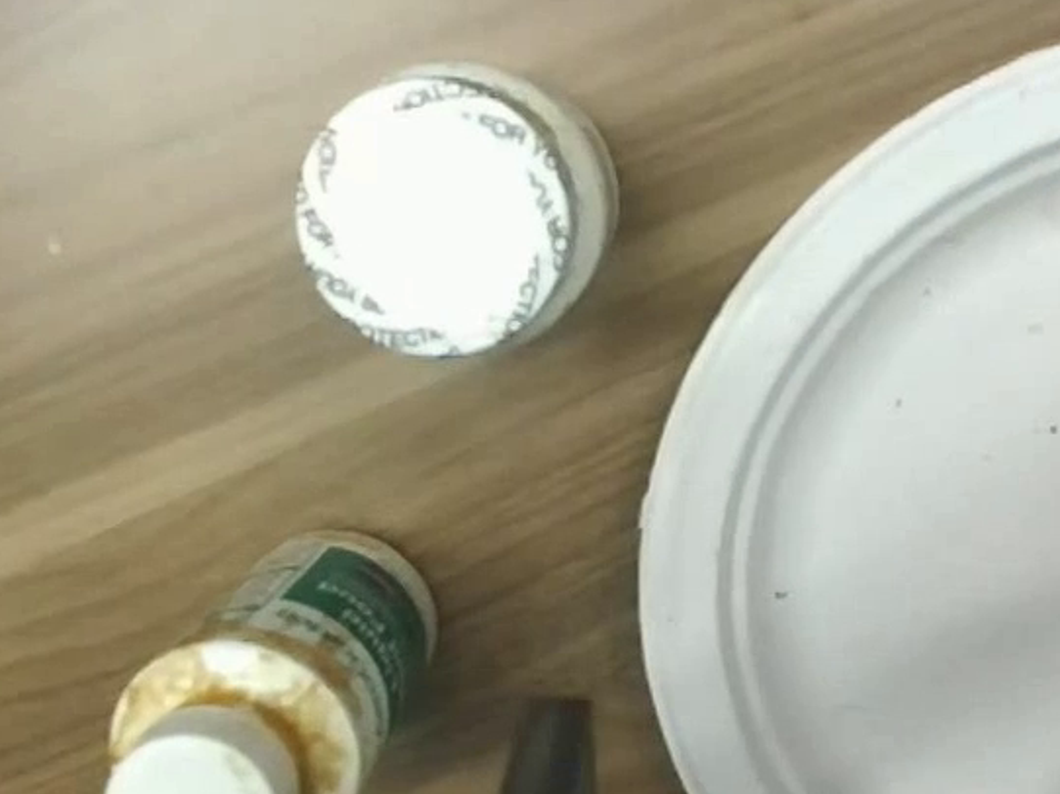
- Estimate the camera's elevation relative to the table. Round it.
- 12 inches
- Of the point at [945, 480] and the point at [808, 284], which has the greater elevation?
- the point at [808, 284]
